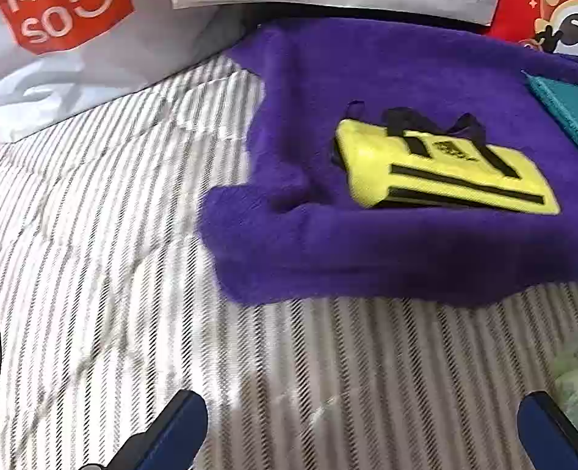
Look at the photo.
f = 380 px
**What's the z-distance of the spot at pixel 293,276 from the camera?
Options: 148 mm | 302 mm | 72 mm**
148 mm

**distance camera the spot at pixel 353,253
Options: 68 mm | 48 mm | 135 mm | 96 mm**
135 mm

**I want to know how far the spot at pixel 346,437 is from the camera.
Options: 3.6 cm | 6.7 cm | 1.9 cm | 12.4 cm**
12.4 cm

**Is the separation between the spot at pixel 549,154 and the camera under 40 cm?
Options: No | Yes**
Yes

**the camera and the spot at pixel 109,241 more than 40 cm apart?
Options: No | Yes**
No

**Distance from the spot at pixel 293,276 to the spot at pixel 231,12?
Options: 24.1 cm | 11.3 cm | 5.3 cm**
24.1 cm

